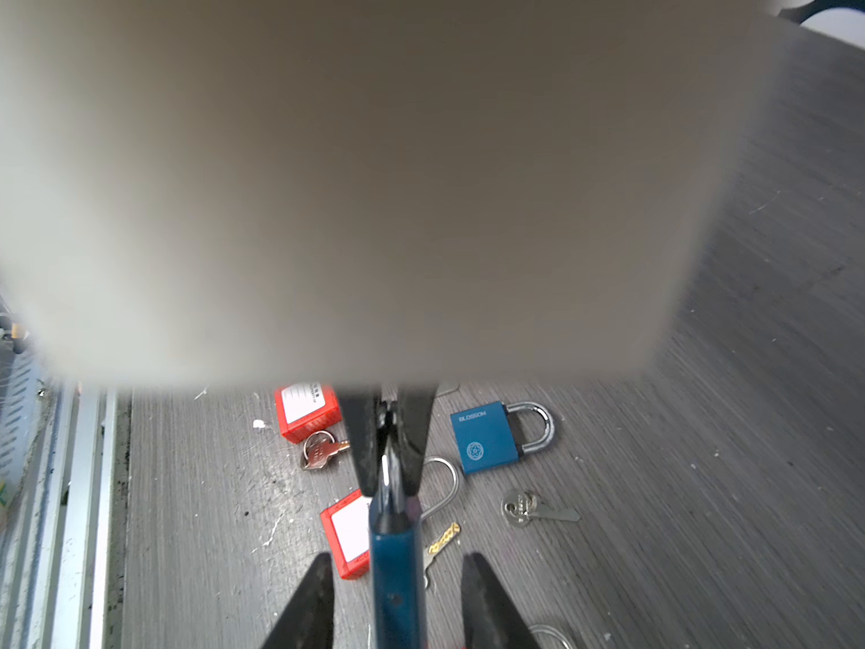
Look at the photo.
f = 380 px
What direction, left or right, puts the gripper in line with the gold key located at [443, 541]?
right
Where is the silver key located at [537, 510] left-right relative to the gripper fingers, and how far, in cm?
right by 8.1cm
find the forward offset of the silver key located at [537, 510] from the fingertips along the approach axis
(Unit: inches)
3.8in
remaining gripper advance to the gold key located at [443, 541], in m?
0.094m
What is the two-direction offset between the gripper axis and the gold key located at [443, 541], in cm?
right by 2.7cm and down by 11.4cm
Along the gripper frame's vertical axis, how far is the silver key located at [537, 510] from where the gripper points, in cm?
down by 9.4cm
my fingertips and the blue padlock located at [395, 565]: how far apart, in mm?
6mm
